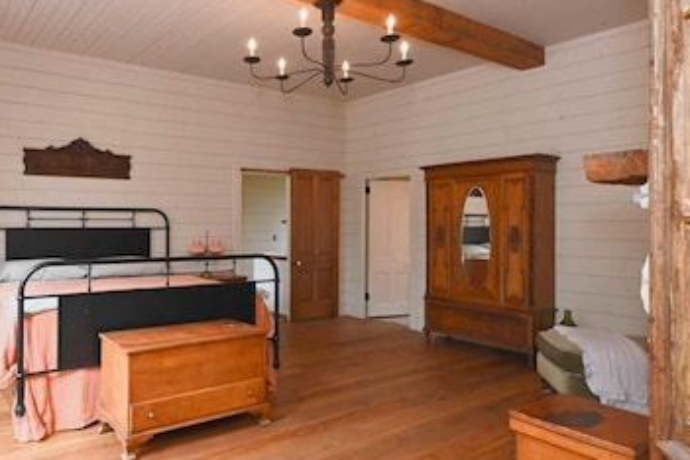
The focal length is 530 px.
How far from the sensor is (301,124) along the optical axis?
22.4ft

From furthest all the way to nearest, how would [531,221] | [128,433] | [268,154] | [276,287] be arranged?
[268,154] > [531,221] > [276,287] > [128,433]

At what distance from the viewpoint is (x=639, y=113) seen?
502 cm

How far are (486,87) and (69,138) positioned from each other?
14.2 feet

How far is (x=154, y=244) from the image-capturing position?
17.7 ft

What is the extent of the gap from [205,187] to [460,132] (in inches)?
114

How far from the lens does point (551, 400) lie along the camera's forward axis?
282 centimetres

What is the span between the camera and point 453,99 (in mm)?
6262

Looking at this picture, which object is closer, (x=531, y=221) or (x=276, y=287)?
(x=276, y=287)

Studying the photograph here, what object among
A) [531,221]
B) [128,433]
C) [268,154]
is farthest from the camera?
[268,154]

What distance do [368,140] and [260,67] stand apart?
78.6 inches

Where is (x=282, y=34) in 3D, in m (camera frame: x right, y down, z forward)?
(-0.59, -1.73, 4.63)

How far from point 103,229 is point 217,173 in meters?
1.53

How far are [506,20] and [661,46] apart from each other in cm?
381

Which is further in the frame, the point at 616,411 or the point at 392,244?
the point at 392,244

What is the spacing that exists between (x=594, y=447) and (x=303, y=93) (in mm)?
5317

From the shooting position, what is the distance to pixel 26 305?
2.94 meters

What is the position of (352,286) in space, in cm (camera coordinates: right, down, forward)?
(3, 76, 737)

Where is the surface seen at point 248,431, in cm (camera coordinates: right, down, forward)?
(-61, 123, 318)

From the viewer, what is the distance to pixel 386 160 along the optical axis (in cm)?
695

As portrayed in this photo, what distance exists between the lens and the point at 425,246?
21.0 ft

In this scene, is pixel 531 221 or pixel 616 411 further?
pixel 531 221

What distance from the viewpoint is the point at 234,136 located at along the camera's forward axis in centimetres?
613
